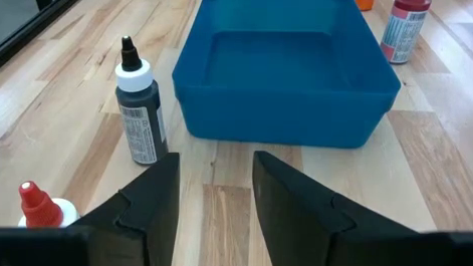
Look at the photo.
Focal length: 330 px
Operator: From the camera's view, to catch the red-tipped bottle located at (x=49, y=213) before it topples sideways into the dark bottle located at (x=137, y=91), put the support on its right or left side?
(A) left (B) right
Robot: B
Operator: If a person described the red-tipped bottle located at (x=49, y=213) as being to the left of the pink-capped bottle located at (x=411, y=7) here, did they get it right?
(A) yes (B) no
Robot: A
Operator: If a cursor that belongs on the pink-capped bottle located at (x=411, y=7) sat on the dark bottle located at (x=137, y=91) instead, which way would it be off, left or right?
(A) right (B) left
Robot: B
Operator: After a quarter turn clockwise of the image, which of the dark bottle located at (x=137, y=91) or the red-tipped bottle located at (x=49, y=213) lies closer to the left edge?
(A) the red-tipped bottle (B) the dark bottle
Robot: A
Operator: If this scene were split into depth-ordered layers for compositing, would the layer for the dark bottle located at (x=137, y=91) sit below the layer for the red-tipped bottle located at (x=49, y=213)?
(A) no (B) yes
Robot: B
